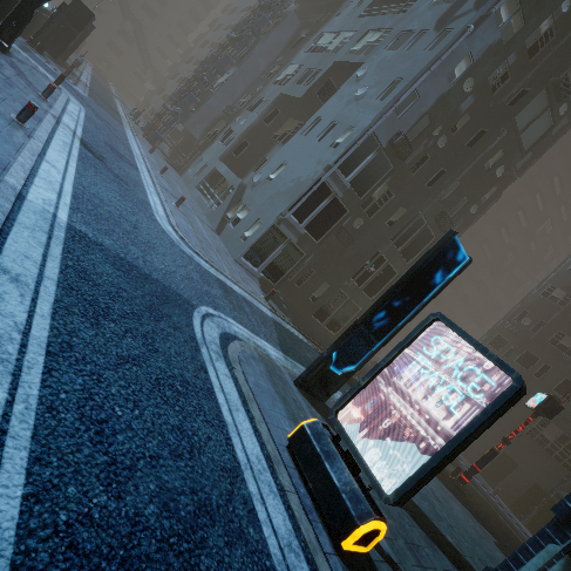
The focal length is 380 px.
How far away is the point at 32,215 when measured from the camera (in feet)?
18.7

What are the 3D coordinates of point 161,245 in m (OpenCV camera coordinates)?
(-3.35, -1.10, 9.92)

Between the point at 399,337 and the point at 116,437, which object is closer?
the point at 116,437

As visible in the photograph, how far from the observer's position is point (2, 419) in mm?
2958

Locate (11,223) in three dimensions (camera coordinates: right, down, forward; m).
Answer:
(-3.87, -0.89, 5.10)

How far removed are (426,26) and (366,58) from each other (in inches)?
124

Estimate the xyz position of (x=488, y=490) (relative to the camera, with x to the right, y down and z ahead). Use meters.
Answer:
(12.89, 12.95, 25.44)

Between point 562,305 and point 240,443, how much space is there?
34664 mm

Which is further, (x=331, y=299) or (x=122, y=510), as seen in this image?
(x=331, y=299)

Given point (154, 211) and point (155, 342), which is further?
point (154, 211)

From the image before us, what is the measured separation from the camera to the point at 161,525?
11.3 ft

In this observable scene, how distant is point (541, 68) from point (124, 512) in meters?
26.3

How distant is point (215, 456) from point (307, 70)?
24.9 metres

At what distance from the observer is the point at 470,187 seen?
20.9 m

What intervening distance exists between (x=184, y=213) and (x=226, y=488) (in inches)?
530

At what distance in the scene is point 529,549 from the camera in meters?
8.00

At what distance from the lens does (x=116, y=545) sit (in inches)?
117

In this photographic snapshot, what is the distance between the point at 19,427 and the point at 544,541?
375 inches

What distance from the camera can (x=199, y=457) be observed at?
4567 mm

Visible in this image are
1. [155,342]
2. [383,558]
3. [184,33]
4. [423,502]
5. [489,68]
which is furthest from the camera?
[184,33]

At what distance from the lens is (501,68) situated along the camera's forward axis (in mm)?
19615

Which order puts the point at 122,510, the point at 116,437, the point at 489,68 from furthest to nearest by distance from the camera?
1. the point at 489,68
2. the point at 116,437
3. the point at 122,510

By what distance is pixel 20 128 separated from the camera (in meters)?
8.20
